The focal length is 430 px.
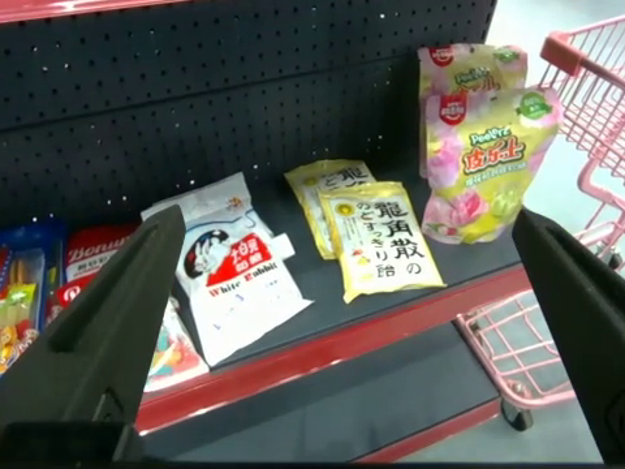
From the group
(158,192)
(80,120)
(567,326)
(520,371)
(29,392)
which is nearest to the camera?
(29,392)

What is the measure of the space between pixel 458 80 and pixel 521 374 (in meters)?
0.641

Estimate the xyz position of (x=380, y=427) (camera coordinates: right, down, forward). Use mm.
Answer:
(128, 364, 793)

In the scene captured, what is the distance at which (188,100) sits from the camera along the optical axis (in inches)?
21.49

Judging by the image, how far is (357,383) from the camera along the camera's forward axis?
2.763 ft

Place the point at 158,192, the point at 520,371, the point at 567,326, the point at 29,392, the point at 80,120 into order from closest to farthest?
the point at 29,392, the point at 567,326, the point at 80,120, the point at 158,192, the point at 520,371

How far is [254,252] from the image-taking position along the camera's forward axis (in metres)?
0.524

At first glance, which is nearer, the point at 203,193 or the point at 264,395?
the point at 203,193

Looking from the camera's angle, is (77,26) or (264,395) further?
(264,395)

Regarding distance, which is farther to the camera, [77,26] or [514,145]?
[514,145]

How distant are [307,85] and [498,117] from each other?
9.94 inches

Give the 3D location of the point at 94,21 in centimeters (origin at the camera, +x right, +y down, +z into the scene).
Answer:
(-22.9, -22.3, 45.2)

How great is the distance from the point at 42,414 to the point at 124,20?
498 mm

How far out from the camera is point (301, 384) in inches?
33.08

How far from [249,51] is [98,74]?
177 mm

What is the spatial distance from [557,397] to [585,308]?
0.911 meters

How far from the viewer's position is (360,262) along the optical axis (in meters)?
0.537

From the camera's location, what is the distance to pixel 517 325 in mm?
1039

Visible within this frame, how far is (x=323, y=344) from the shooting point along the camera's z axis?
50.1cm

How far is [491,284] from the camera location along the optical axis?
22.26 inches

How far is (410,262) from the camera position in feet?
1.790

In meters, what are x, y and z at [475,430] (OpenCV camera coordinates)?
(0.346, 0.416, 0.889)

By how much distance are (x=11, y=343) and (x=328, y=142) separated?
48.2 cm
